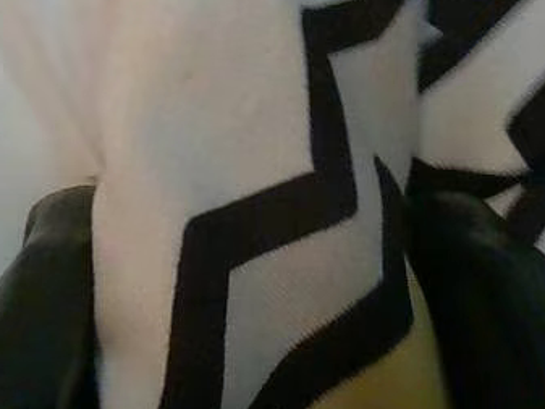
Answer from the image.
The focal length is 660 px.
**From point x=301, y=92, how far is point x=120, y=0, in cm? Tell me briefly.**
Measured in 3D, the distance from point x=301, y=92 to point x=120, y=0 is 2.4 cm.

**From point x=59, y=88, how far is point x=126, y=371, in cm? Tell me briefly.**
Measured in 3D, the distance from point x=59, y=88 to point x=126, y=371 is 4.2 cm.

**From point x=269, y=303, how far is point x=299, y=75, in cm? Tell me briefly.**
Measured in 3D, the distance from point x=269, y=303 to point x=299, y=75 is 2.4 cm.

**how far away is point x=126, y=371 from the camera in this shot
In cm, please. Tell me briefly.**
From the lens, point x=126, y=371 is about 6.4 cm away.

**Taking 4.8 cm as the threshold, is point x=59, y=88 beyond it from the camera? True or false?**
true

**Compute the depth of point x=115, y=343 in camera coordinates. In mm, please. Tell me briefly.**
Measured from the camera, point x=115, y=343 is 65 mm away.

